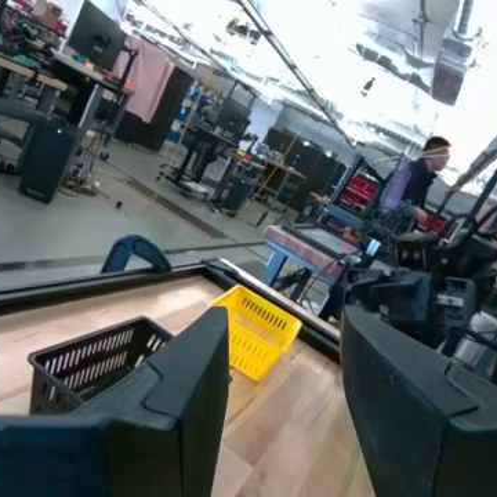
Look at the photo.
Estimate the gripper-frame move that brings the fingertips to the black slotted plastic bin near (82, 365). Looks like 15.1 cm left, 16.2 cm down and 22.3 cm forward.
